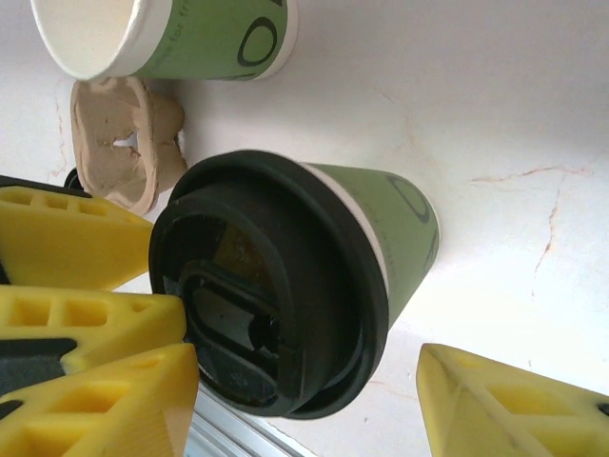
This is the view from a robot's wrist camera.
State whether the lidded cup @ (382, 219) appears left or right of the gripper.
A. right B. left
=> A.
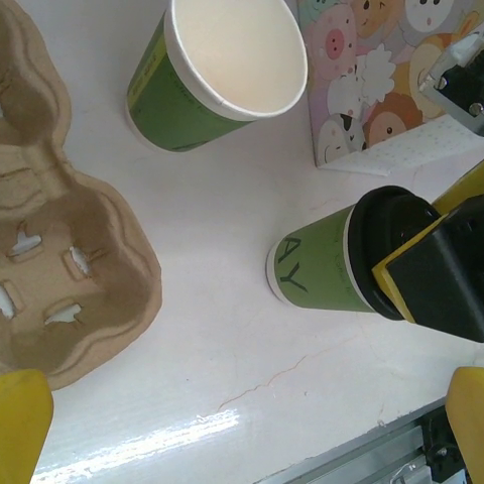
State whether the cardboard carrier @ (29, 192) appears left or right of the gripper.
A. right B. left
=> B.
